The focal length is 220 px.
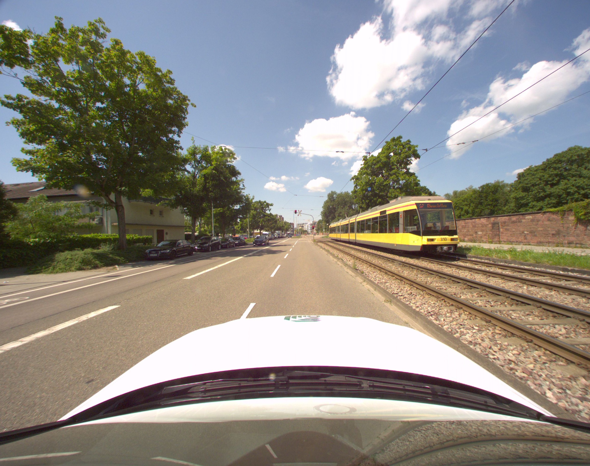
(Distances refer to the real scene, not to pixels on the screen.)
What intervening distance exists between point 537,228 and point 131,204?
123ft

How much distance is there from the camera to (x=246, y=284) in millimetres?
6678

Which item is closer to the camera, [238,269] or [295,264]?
[238,269]

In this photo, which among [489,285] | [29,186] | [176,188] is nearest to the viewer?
[489,285]

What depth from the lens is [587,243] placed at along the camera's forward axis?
36.8ft

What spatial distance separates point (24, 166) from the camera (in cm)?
1194

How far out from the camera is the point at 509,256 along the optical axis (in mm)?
9311

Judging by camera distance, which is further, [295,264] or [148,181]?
[148,181]

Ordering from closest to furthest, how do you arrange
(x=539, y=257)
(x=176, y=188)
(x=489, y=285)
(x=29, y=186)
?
(x=489, y=285), (x=539, y=257), (x=176, y=188), (x=29, y=186)

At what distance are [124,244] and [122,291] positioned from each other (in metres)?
12.5

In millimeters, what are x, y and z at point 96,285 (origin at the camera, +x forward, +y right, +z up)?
(7396, -6797, -1781)

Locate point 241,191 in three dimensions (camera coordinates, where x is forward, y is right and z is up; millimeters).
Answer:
(38222, -9936, 6925)

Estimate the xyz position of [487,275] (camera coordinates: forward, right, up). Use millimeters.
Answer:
(7345, 6255, -1444)

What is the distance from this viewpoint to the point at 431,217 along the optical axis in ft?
47.0

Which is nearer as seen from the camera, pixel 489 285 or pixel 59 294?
pixel 489 285

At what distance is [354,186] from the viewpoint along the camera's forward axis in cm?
3827

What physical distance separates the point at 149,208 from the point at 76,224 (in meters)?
15.3

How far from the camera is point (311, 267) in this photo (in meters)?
9.76

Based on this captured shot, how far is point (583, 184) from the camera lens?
134 ft

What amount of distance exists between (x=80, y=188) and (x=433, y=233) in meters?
20.7

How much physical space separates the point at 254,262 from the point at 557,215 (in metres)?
17.2

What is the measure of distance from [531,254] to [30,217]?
2704 centimetres

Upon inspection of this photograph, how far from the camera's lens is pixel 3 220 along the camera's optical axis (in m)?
11.6
